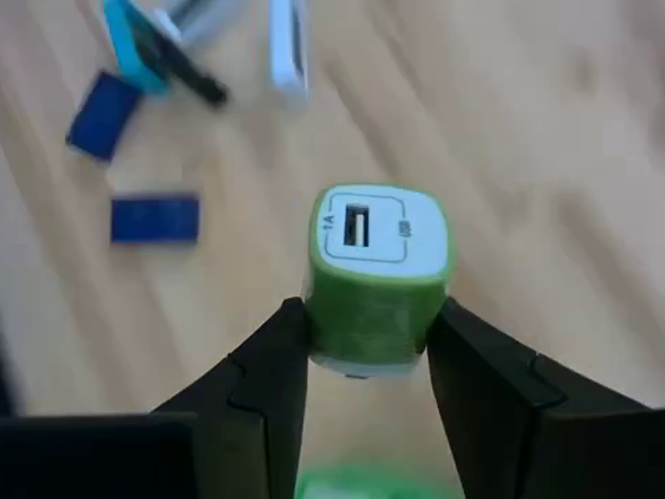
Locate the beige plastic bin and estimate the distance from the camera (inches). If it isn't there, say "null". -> null
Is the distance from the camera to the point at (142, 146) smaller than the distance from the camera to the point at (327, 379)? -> Nope.
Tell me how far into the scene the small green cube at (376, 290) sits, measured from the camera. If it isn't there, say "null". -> About 3.3 inches.
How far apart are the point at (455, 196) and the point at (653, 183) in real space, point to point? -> About 4.1 inches.
